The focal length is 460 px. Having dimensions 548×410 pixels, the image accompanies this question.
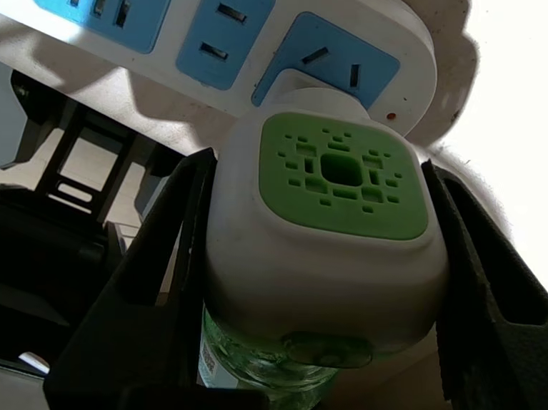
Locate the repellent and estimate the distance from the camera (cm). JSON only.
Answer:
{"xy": [318, 246], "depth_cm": 8.2}

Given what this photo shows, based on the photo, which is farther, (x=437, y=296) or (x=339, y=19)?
(x=339, y=19)

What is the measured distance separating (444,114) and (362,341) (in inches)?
4.57

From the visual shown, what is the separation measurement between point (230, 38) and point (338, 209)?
0.068 m

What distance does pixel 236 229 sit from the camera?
0.084 meters

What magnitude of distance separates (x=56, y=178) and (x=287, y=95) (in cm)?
69.8

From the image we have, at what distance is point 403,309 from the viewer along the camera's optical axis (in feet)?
0.276

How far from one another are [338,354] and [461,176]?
13.5 cm

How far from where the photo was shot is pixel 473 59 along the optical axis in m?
0.157

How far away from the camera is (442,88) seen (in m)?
0.165

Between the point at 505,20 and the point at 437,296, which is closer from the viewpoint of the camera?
the point at 437,296

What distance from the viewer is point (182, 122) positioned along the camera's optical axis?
0.602 feet

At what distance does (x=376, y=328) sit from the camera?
85 mm

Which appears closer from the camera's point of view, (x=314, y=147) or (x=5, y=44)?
(x=314, y=147)

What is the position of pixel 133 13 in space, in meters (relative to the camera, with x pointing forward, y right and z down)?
(0.126, -0.039, -0.053)

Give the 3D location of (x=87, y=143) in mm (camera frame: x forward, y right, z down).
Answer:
(822, -335, -110)

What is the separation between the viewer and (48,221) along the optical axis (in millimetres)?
429

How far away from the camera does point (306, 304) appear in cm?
8.3
